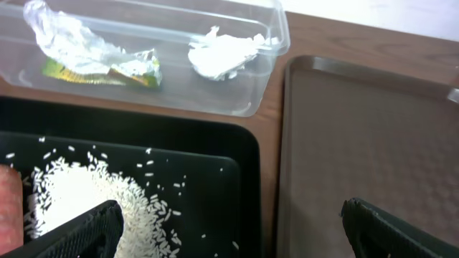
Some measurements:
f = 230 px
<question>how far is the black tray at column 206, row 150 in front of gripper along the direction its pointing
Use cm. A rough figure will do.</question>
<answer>approx. 13 cm</answer>
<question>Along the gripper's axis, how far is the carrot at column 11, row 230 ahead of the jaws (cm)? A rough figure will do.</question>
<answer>approx. 4 cm</answer>
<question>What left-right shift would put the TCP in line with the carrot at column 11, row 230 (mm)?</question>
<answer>left: 144 mm</answer>
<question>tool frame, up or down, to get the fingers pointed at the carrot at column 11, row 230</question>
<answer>down</answer>
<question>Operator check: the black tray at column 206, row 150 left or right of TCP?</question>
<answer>left</answer>
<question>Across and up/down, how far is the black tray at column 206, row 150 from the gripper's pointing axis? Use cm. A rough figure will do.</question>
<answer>left: 2 cm, then down: 5 cm</answer>
